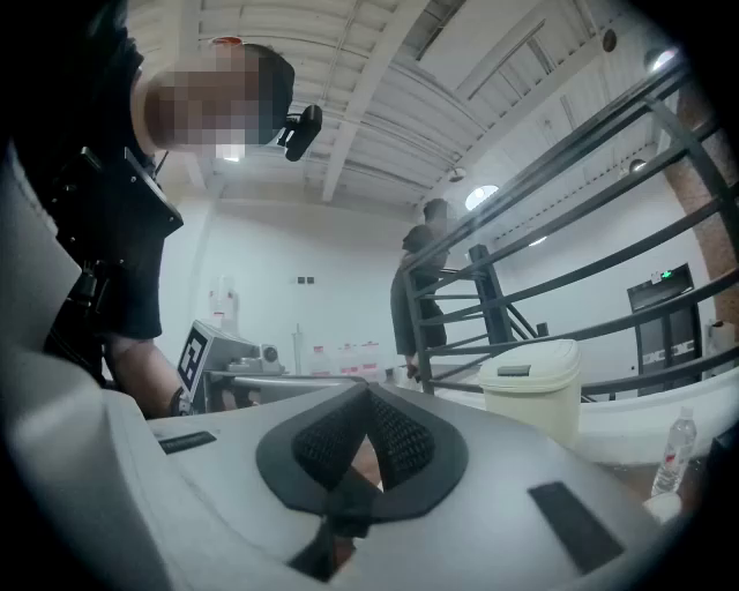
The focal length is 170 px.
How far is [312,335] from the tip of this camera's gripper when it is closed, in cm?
239.8

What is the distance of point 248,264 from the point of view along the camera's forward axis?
2.254 metres

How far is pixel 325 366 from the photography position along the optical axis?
2188mm

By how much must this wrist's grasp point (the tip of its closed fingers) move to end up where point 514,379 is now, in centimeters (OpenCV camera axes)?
(30.4, 12.3, 16.7)

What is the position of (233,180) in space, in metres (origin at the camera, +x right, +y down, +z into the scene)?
(-2.437, -2.040, 2.353)

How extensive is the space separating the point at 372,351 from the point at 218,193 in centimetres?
366.4

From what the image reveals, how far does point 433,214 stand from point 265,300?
2.304 metres

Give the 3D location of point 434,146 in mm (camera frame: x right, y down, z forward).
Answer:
(1143, -2558, 2384)

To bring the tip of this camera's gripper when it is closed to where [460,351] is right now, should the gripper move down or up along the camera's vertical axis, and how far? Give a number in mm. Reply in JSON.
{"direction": "down", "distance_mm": 269}

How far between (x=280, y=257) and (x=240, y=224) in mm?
914

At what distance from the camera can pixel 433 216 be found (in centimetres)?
130.4

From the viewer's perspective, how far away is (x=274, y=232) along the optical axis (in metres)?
2.557

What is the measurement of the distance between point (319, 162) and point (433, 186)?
94.39 inches

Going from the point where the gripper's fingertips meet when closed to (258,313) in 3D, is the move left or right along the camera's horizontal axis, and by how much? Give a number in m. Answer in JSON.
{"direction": "left", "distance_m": 1.496}

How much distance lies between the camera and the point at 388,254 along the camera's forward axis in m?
3.234

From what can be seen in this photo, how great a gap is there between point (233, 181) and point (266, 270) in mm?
1944

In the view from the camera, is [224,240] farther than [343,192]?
No

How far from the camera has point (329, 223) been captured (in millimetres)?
3021

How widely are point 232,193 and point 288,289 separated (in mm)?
2092

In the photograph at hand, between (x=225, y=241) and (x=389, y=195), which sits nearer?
(x=225, y=241)

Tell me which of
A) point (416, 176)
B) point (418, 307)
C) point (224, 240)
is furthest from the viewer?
point (416, 176)

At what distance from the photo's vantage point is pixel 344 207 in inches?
128.78

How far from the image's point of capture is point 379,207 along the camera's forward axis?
3605mm

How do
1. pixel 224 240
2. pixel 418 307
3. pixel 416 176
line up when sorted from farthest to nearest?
pixel 416 176 > pixel 224 240 > pixel 418 307

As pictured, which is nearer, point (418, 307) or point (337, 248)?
point (418, 307)

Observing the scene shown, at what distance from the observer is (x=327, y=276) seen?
2698 mm

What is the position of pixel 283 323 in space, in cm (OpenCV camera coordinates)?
(-117.2, 41.9, 224.0)
